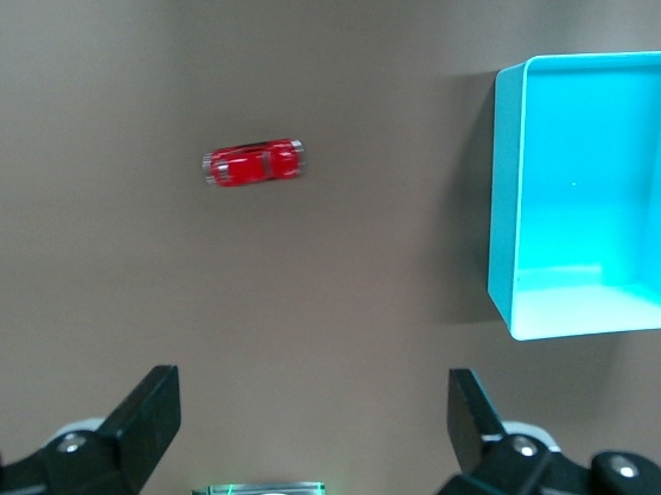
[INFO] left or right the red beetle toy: Left
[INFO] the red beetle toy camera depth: 53.3 cm
